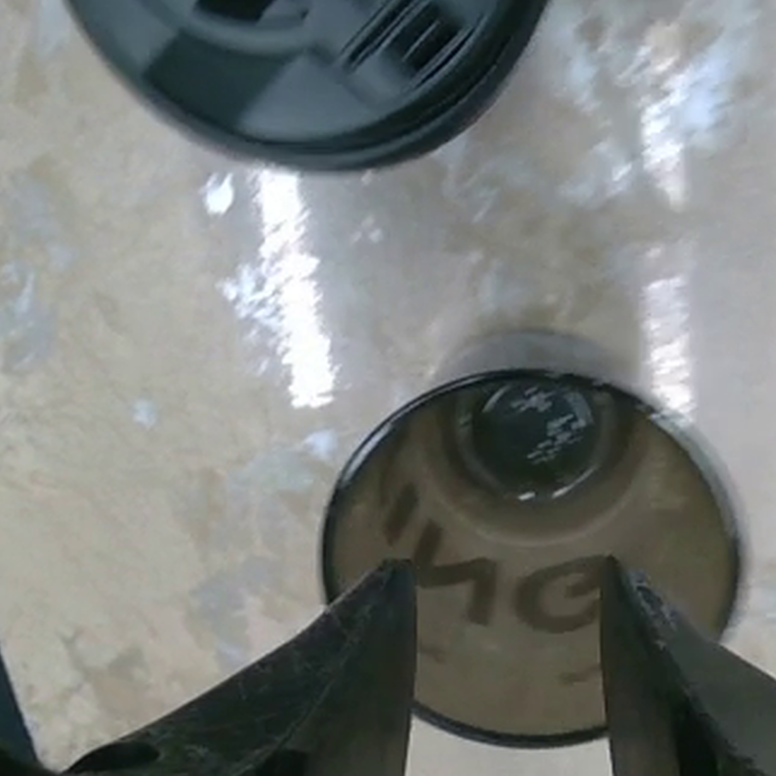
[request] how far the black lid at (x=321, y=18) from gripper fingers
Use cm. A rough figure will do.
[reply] Something like 9 centimeters.
